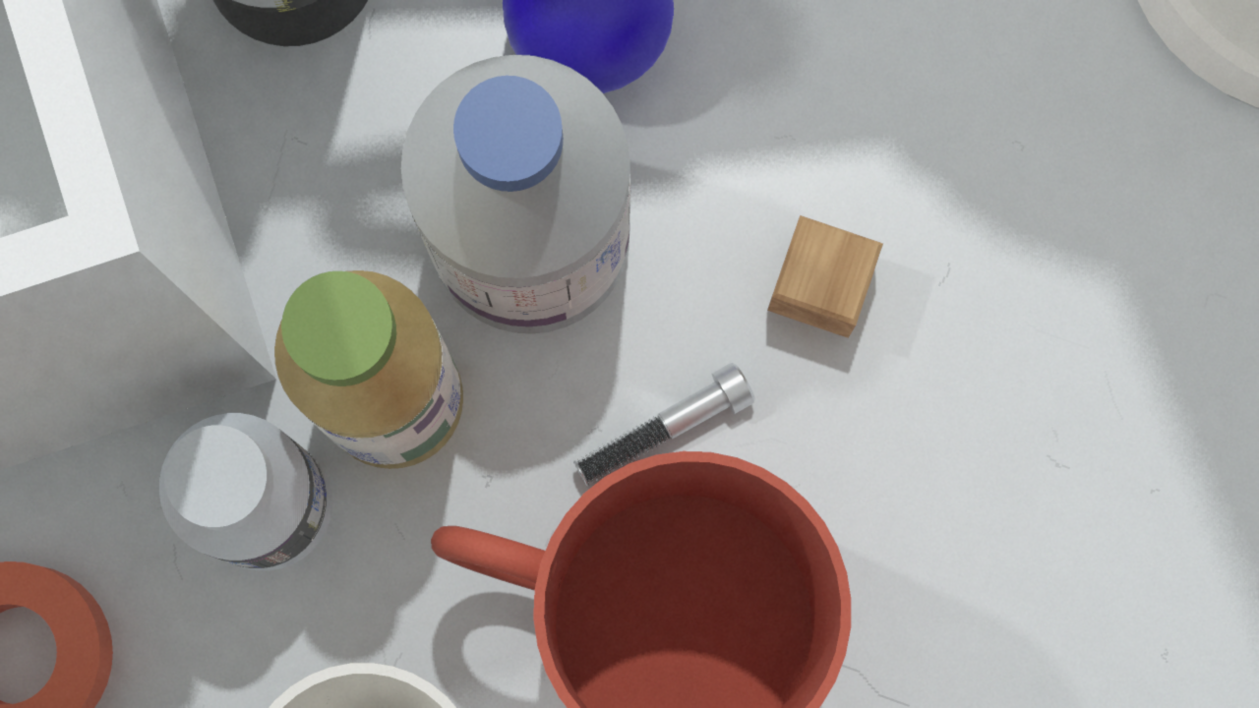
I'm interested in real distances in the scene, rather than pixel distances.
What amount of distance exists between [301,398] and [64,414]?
99 millimetres

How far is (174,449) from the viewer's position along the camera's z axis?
67.7cm

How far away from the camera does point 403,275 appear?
78.0 centimetres

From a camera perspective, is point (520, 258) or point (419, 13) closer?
point (520, 258)

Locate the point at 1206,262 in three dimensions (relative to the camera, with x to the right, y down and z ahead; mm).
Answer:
(195, -31, 781)

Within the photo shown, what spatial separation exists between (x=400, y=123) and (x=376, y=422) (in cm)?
15.8

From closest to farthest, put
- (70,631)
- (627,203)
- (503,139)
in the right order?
(503,139), (627,203), (70,631)

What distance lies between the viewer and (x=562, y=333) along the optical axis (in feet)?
2.549

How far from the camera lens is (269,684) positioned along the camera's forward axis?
0.759 metres

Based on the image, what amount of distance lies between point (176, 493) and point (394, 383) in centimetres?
7.7

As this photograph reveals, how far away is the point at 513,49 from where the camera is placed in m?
0.764

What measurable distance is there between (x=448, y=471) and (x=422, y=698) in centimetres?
10.2

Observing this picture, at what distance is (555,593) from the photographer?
72.6cm

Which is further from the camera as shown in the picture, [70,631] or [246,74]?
[246,74]

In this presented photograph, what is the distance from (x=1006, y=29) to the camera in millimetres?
793

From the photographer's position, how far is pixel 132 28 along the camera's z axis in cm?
69.4

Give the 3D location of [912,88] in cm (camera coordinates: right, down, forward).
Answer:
(9.7, -9.1, 79.0)
